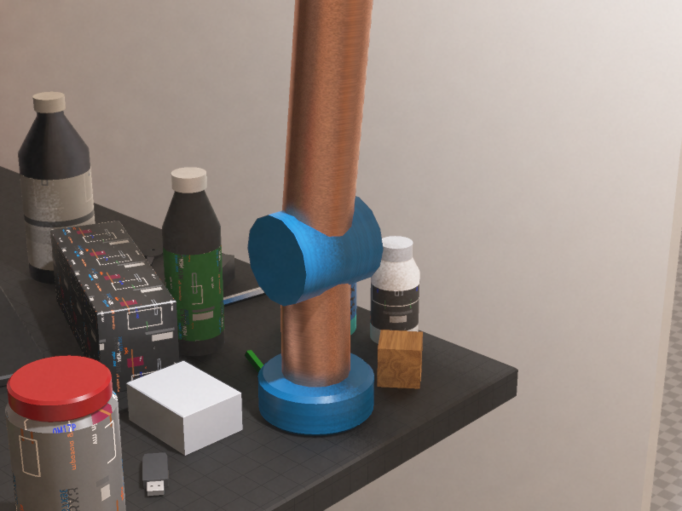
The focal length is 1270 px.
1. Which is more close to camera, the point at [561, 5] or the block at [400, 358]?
the block at [400, 358]
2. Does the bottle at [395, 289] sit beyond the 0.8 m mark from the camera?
yes
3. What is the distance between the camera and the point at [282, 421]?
0.993 m
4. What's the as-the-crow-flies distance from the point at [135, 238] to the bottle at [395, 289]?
0.380 m
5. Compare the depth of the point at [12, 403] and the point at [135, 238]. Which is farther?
the point at [135, 238]
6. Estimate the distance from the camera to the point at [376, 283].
1.124 m
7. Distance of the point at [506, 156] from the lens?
1.340 m
